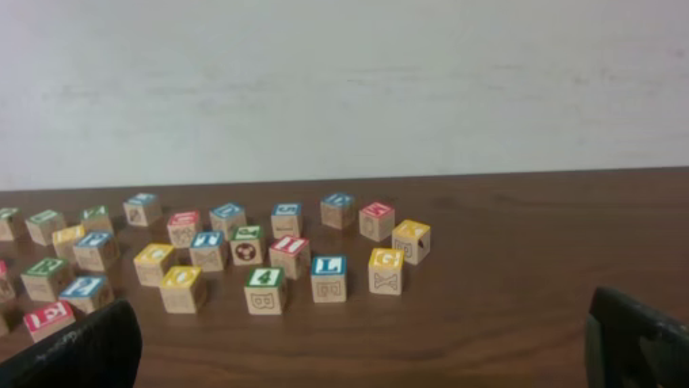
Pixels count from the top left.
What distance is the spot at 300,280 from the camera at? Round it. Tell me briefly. Estimated at 44 cm.
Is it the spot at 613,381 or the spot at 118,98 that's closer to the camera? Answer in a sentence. Pretty sure it's the spot at 613,381.
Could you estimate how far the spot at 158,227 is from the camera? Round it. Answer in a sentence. I'd estimate 55 cm.
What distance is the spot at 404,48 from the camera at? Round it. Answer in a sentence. Its depth is about 57 cm.
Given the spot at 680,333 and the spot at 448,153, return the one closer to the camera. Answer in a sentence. The spot at 680,333 is in front.
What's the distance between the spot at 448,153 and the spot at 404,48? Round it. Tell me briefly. Just about 16 cm.
